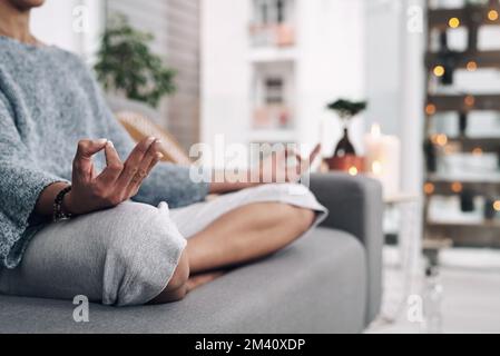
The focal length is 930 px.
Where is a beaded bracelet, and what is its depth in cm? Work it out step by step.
Position in the image: (59, 206)
Edges: (58, 220), (66, 187)
Span in pixels = sqrt((66 - 58)^2 + (220 - 187)^2) = 34 px
Physical span ≈ 5.8 cm
Distance from the camera = focal length * physical span / span in pixels = 930 * 5.8 / 34 = 158.6 cm
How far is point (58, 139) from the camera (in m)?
1.883
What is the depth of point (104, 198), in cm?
150.3
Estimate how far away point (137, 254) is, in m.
1.512
